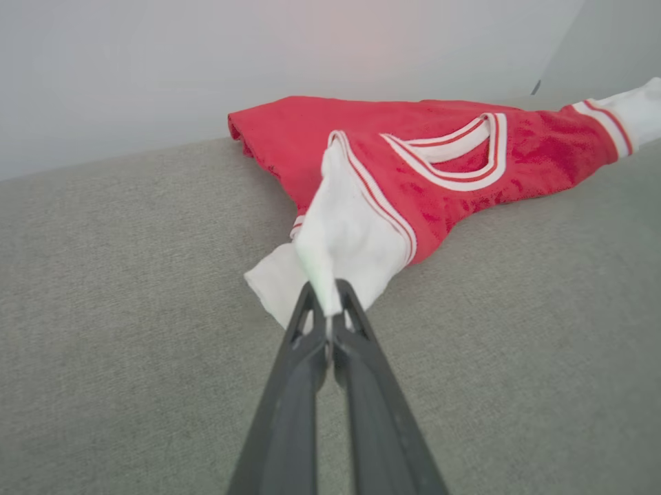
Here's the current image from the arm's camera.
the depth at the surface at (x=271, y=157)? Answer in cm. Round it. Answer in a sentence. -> From where the picture was taken, the surface at (x=271, y=157) is about 29 centimetres away.
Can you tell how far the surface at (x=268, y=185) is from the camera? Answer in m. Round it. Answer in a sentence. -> Seen from the camera, the surface at (x=268, y=185) lies at a depth of 0.31 metres.
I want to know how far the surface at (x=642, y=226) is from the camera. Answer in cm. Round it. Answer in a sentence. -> From the viewpoint of this photo, the surface at (x=642, y=226) is 30 centimetres away.
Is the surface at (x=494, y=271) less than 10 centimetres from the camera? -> no
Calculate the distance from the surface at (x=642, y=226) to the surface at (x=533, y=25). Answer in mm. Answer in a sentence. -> The Euclidean distance from the surface at (x=642, y=226) to the surface at (x=533, y=25) measures 401 millimetres.
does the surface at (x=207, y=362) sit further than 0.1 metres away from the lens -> yes
